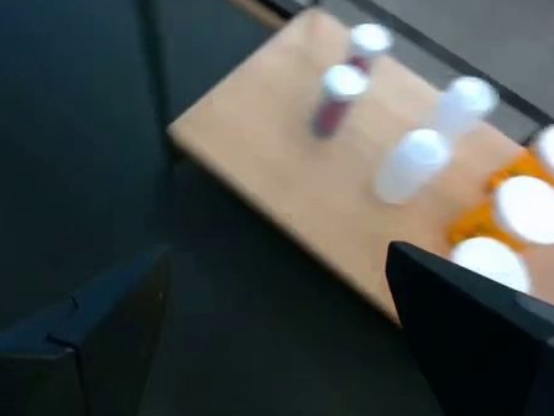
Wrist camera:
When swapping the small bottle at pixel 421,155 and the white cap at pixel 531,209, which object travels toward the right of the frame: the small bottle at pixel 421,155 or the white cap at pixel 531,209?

the small bottle

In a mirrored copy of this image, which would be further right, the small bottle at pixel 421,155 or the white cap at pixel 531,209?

the small bottle

